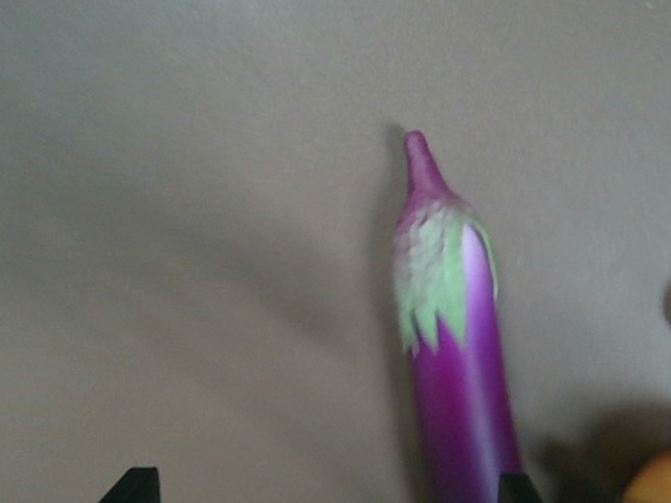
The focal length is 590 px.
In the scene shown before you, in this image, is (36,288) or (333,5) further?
(36,288)

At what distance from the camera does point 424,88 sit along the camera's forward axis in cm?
22.5

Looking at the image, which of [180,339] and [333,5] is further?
[180,339]

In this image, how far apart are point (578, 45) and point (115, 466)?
25.8 cm

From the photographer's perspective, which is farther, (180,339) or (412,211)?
(180,339)

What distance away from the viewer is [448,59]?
8.77 inches

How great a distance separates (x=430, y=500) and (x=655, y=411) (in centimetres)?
10.4

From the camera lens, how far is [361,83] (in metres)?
0.226

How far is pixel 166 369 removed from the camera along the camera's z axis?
0.814 feet

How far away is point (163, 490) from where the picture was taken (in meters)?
0.256

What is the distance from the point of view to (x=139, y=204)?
0.782ft

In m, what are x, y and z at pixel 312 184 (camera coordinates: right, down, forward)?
(-0.009, -0.026, 0.233)

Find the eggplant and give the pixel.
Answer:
(460, 371)

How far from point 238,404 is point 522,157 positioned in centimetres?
15.5

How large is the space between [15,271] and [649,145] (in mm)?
259

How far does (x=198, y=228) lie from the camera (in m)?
0.238

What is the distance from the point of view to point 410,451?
247 millimetres

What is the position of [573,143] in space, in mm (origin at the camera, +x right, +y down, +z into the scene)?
(92, -42, 224)
